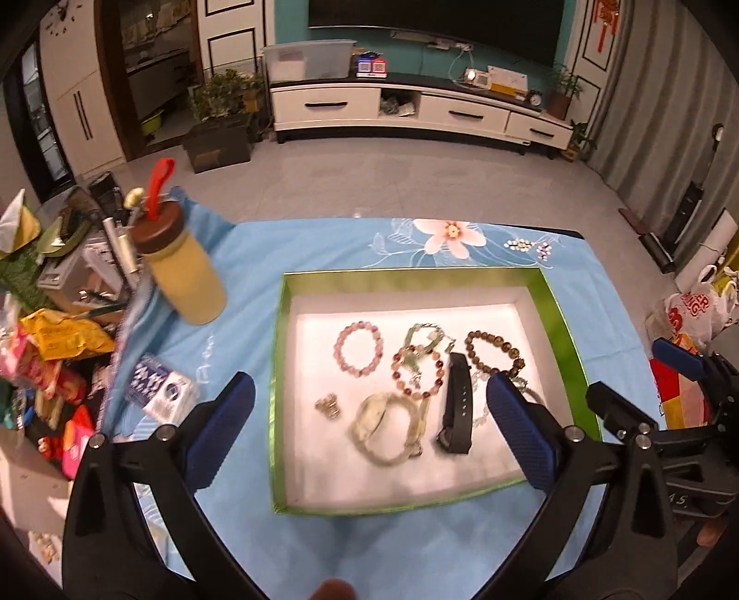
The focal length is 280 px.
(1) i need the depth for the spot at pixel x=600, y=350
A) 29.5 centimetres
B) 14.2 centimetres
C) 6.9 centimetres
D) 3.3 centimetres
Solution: A
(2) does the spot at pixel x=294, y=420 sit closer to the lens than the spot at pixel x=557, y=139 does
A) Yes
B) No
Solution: A
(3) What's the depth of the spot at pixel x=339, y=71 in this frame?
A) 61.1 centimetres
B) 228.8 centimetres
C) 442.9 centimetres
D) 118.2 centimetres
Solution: D
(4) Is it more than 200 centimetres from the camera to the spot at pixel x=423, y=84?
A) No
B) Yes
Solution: A
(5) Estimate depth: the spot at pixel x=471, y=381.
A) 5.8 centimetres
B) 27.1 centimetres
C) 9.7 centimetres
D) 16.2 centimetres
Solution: B
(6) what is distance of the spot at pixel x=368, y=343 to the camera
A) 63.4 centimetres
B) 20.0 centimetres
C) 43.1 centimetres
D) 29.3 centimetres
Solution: D
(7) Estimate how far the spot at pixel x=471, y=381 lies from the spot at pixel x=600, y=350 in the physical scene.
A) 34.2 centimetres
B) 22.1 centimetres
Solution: B
